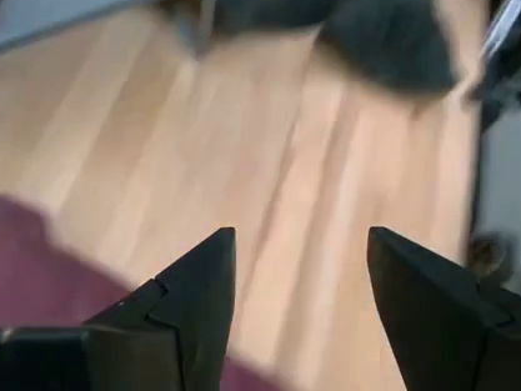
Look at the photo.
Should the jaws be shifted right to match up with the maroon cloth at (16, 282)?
No
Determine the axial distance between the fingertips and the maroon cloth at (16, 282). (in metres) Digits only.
0.154
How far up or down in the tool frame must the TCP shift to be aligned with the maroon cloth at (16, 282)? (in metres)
down 0.125
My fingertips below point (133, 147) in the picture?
Yes
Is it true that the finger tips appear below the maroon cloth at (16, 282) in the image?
No
